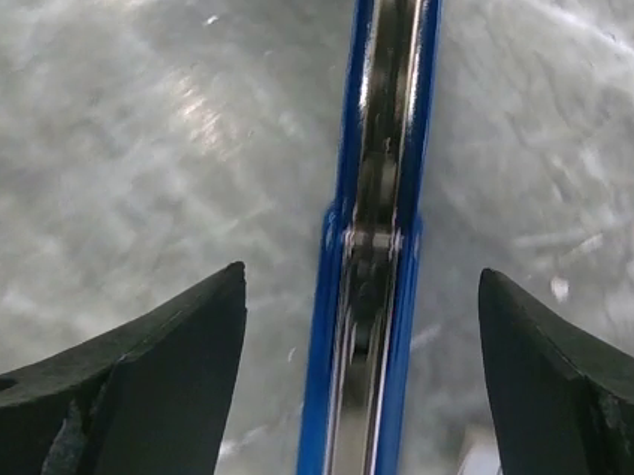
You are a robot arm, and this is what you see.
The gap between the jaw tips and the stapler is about 39 mm.
